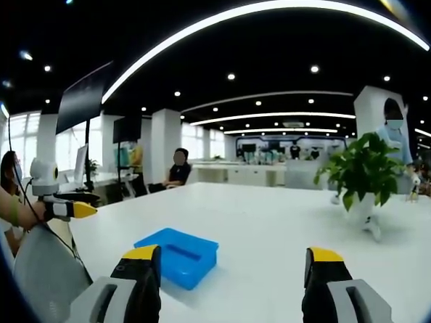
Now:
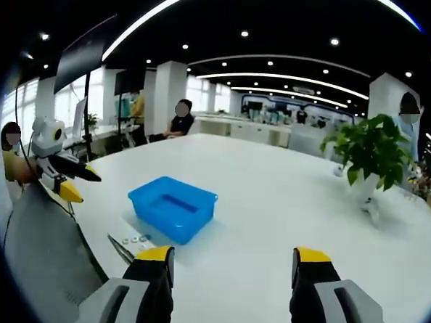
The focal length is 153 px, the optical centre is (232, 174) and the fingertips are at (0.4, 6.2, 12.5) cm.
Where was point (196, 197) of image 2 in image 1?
[198, 246]
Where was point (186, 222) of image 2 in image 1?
[190, 269]
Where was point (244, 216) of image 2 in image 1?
[246, 260]
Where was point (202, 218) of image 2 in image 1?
[206, 265]
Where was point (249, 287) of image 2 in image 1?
[254, 322]
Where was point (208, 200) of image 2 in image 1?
[210, 248]
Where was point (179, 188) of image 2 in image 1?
[182, 238]
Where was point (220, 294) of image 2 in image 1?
out of view
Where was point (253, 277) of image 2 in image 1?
[258, 314]
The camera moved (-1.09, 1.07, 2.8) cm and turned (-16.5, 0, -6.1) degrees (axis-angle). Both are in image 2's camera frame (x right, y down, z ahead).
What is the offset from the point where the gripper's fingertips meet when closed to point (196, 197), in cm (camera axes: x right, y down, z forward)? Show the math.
Match in image 1: (198, 246)
Lens distortion: small
With the camera's turn undone = (198, 246) rotated by (16.5, 0, 6.1) degrees = (196, 194)
Shift in y = 194 - 197 = -3 px, too small to triangulate
Depth ≈ 33.3 cm
Right of the camera ≈ -8.0 cm
Down from the camera ≈ 5.1 cm
From the fingertips = (right, down, depth) - fingertips = (-8.0, 5.1, 33.3) - (0.4, 6.2, 12.5) = (-8.4, -1.1, 20.8) cm
Is that point where the fingertips would close? no
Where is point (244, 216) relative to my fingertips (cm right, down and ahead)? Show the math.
Match in image 1: (246, 260)
Lens distortion: too large to triangulate
Depth ≈ 34.7 cm
Right of the camera ≈ 3.0 cm
Down from the camera ≈ 9.9 cm
From the fingertips = (right, down, depth) - fingertips = (3.0, 9.9, 34.7) - (0.4, 6.2, 12.5) = (2.6, 3.7, 22.2) cm
Is that point where the fingertips would close? no
